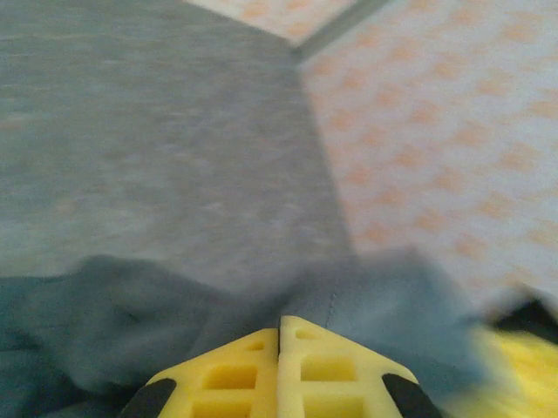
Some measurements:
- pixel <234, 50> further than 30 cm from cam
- yes
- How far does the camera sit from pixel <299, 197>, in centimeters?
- Maybe 68.4 cm.
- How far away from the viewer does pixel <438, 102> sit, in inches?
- Maybe 26.5 in.
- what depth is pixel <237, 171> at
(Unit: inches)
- The camera is 22.8 in from pixel <237, 171>.
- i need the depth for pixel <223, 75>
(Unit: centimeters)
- 61.5 cm or so.
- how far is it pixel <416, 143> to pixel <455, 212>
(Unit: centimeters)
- The distance is about 16.1 cm.
